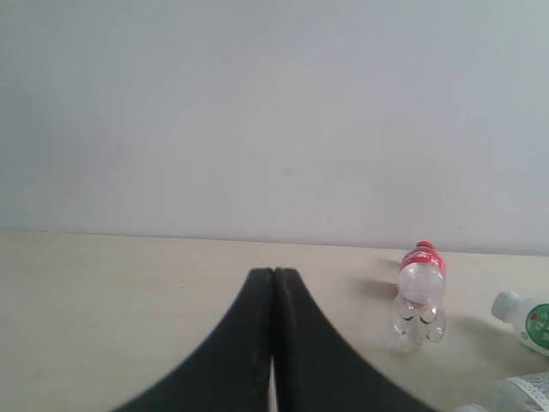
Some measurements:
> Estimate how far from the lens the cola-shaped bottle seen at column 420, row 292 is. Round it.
49 cm
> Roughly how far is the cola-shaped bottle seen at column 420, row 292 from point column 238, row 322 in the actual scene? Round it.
45 cm
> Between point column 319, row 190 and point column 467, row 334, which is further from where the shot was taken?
point column 319, row 190
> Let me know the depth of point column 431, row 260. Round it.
55 cm
